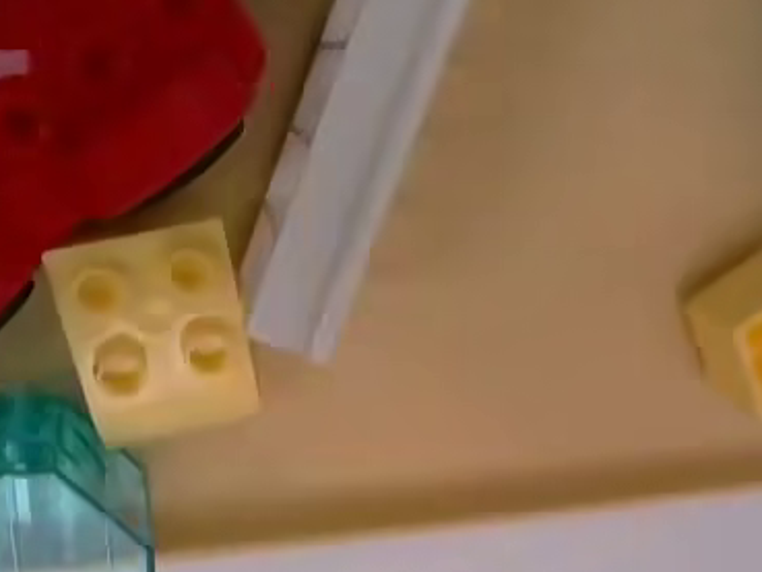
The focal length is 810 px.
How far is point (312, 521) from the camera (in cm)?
19.9
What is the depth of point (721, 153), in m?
0.198
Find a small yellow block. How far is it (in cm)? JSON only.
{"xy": [151, 314], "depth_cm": 15.0}
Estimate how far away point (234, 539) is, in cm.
19.3
